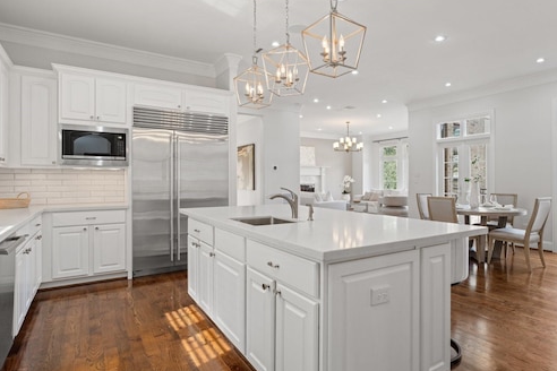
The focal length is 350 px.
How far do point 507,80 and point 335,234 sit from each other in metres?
5.92

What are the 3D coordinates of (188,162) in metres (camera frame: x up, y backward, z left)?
(0.30, -4.61, 1.14)

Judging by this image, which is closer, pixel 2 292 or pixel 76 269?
pixel 2 292

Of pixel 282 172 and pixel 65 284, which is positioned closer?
pixel 65 284

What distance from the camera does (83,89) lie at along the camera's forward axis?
4.11m

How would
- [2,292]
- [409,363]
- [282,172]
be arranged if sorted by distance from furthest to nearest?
[282,172]
[2,292]
[409,363]

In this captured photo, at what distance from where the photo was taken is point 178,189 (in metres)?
4.55

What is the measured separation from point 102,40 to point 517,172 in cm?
672

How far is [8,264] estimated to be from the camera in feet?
7.33

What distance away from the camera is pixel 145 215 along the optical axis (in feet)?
14.4

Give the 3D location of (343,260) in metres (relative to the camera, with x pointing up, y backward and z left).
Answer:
(-0.32, -1.48, -0.28)

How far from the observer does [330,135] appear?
43.5 ft

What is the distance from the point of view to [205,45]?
4.63 m

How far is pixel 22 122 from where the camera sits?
13.2 ft

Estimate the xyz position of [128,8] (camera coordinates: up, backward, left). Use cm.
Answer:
(181, -369, 152)

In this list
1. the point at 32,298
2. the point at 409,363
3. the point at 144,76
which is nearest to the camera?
the point at 409,363

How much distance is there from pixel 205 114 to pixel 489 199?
15.4 feet

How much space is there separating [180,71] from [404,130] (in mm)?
8889

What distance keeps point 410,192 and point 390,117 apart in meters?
2.81

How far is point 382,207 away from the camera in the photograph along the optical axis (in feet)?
29.7

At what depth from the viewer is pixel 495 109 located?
20.3 feet

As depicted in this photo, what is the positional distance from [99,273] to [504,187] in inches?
255
